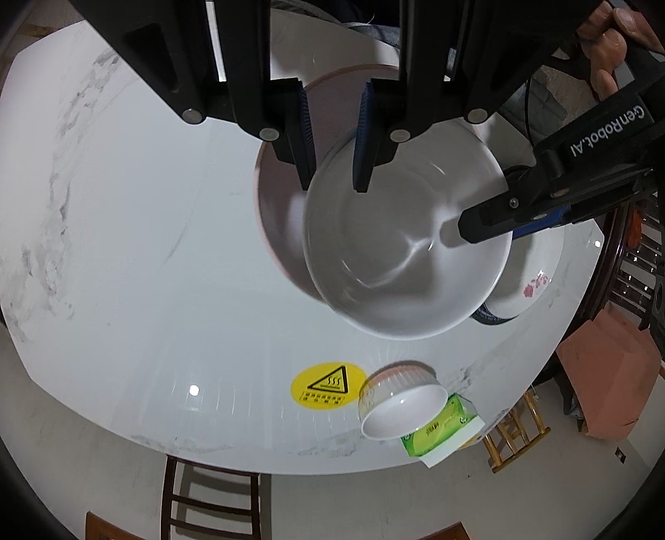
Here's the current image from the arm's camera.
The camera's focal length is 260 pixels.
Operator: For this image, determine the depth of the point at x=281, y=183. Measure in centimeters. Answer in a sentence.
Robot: As far as I can tell, the point at x=281, y=183 is 13.0 cm from the camera.
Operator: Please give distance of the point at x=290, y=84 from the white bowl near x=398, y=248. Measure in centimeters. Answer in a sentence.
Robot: The estimated distance from the white bowl near x=398, y=248 to the point at x=290, y=84 is 12.6 cm.
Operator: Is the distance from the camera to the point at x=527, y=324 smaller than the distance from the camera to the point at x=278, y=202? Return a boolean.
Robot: False
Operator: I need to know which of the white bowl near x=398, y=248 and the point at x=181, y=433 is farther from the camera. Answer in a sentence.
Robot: Of the white bowl near x=398, y=248 and the point at x=181, y=433, the one with the larger depth is the point at x=181, y=433.
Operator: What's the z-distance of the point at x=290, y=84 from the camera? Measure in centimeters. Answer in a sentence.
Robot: The distance between the lens and the point at x=290, y=84 is 6.4 cm.
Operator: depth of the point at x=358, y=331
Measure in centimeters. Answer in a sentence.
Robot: The camera sees the point at x=358, y=331 at a depth of 26.7 cm.
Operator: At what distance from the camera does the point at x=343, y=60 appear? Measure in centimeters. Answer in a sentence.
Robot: The distance from the camera to the point at x=343, y=60 comes out to 17.2 cm.
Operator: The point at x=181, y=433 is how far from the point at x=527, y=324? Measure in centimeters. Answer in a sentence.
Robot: The real-world distance between the point at x=527, y=324 and the point at x=181, y=433 is approximately 63.2 cm.
